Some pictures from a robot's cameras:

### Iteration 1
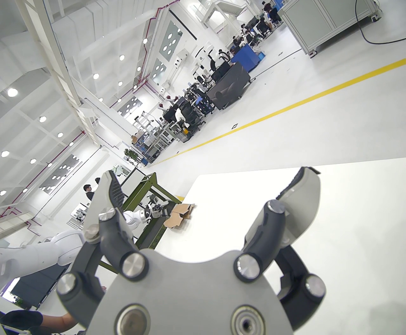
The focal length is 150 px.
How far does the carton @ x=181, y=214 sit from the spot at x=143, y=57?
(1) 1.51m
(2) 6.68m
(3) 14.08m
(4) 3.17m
2
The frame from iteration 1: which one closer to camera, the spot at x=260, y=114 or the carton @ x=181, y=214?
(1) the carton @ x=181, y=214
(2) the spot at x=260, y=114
1

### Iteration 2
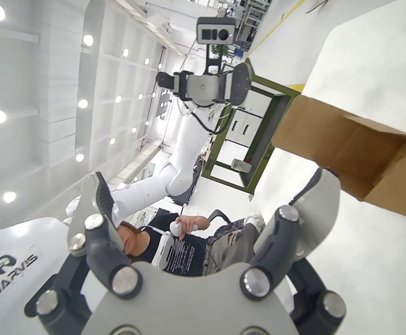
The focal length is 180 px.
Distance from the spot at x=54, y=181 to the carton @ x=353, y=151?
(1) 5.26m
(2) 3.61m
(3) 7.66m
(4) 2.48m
1
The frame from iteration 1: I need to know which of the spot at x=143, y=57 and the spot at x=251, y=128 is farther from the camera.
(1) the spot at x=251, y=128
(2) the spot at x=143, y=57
2

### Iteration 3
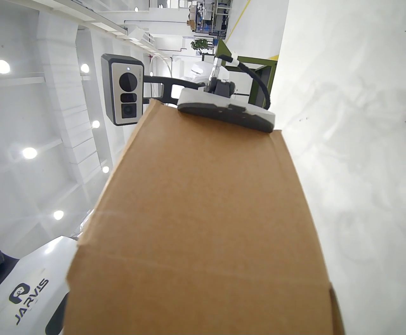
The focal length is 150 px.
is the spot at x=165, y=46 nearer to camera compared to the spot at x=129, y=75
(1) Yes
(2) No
2
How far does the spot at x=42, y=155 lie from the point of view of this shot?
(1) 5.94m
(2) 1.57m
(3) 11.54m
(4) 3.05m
4

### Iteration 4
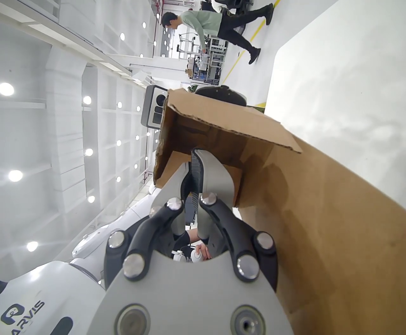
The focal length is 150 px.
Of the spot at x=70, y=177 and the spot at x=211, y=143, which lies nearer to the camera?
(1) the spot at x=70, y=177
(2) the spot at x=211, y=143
2
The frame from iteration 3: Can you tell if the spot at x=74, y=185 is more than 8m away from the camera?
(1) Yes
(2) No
2

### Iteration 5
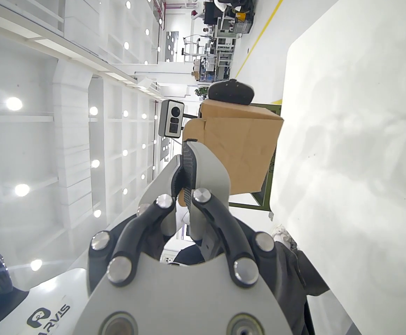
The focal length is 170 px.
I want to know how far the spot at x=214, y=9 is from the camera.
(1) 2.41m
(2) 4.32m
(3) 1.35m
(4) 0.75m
1
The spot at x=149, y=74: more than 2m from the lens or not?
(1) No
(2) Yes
2
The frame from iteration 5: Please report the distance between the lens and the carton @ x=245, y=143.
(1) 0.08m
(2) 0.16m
2
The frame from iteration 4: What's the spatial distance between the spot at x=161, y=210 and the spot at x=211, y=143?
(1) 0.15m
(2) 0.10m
2
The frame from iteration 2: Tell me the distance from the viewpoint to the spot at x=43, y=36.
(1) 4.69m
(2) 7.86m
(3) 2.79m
3
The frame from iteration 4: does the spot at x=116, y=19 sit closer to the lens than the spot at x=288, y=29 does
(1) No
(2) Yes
1
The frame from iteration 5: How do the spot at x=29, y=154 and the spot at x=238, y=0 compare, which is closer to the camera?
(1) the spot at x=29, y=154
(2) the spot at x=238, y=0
2
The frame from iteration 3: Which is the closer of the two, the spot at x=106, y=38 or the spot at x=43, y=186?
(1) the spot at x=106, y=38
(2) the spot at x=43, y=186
2
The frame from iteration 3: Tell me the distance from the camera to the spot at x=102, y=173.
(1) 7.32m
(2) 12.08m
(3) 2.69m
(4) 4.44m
4
